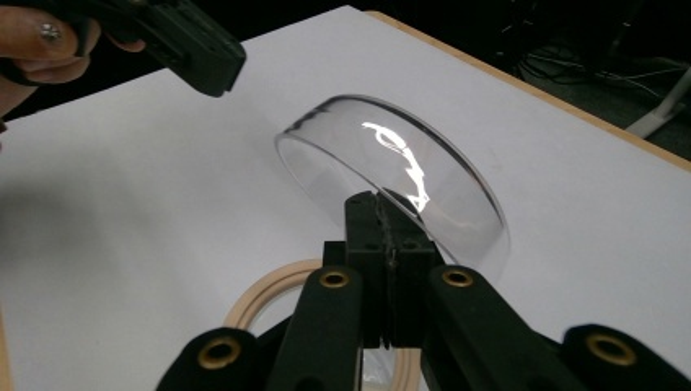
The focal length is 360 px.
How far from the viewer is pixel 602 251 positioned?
0.863 feet

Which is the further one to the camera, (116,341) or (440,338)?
(116,341)

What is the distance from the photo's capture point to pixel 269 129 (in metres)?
0.36

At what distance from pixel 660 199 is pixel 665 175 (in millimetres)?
34

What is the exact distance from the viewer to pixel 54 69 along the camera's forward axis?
200mm

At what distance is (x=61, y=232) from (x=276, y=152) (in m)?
0.19

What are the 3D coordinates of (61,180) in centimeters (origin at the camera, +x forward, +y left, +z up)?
(31.9, 25.8, 1.4)

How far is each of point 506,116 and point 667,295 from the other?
0.20 metres

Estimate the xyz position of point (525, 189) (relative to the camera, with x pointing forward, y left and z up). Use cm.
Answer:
(30.4, -15.5, 0.5)

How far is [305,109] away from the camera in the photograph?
1.248ft

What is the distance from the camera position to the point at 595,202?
293mm

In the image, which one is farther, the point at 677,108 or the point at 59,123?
the point at 677,108

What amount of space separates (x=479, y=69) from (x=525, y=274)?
27.7 centimetres

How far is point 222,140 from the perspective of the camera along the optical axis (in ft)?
1.15

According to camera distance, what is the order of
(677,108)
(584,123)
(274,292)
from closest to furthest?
1. (274,292)
2. (584,123)
3. (677,108)

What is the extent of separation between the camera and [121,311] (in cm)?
24.0

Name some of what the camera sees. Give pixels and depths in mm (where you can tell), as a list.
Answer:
- tape roll (259, 294): 148 mm
- clear wall (457, 173)

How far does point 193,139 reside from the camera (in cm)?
35.3
